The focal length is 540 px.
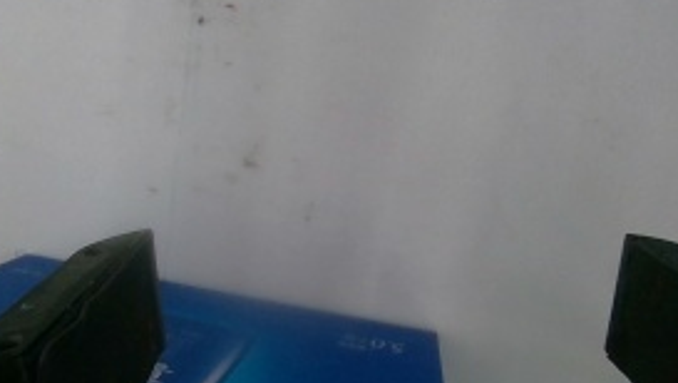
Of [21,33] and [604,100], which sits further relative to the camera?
[21,33]

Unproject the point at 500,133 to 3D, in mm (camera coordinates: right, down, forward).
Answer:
(81, -29, 273)

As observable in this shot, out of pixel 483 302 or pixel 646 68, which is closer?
pixel 646 68

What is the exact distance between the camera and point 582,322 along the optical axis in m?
0.29

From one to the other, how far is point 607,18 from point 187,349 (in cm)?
24.9

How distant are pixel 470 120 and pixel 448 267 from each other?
0.08 meters

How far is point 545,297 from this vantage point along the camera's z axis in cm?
28.6

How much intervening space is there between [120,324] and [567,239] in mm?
251

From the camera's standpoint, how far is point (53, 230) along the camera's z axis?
30.9cm

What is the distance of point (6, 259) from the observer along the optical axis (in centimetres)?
31.6

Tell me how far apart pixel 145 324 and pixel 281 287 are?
0.21 metres

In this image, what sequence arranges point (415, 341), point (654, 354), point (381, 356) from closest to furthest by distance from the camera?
point (654, 354)
point (381, 356)
point (415, 341)

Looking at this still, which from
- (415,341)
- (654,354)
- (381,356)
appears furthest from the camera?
(415,341)

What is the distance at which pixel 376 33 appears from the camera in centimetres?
27.1

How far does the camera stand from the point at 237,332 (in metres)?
0.26

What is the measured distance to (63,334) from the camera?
0.06 meters

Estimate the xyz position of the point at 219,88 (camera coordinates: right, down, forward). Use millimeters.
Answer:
(-62, -53, 284)

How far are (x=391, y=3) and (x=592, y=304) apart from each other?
0.19 metres

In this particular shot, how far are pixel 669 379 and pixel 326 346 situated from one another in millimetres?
196

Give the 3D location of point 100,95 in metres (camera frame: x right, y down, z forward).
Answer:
(-0.129, -0.051, 0.291)

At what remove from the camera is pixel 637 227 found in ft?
0.90

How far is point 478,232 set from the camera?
0.28m

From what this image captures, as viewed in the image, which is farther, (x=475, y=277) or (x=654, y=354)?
(x=475, y=277)
